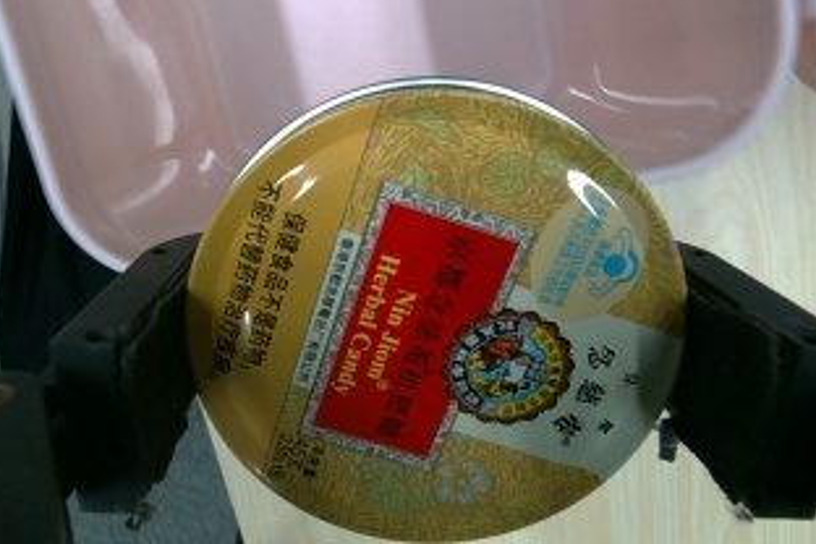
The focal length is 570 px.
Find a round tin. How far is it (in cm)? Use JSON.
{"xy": [435, 299], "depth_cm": 6.9}
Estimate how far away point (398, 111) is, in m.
0.064
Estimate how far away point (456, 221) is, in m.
0.066
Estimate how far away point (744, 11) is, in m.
0.121
